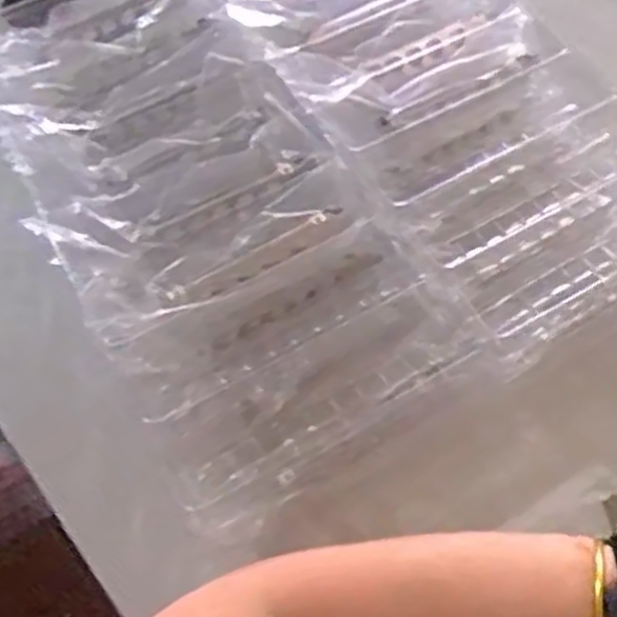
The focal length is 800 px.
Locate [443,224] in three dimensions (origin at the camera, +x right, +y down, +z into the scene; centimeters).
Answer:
(8.4, -5.1, 48.0)

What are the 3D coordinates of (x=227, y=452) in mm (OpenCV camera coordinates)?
(-38, 74, 425)

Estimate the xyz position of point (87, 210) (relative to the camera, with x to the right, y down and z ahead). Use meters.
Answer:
(-0.116, -0.054, 0.475)

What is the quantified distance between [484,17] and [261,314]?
266 millimetres

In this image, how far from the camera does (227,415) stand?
1.429ft

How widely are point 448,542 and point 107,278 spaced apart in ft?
0.81

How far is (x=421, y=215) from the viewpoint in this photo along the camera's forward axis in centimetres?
47.9

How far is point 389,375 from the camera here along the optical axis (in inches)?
17.13

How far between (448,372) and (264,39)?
0.846 feet

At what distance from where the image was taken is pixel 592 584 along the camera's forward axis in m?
0.32

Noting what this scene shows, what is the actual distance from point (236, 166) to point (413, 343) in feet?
0.52

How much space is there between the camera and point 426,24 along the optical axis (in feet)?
1.82

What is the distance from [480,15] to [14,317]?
1.234ft

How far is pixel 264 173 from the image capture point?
505mm

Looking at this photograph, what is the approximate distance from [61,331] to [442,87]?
29.7 cm

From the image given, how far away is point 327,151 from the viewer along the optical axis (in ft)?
1.67

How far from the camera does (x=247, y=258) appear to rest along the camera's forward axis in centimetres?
47.2

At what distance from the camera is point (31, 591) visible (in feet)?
2.47
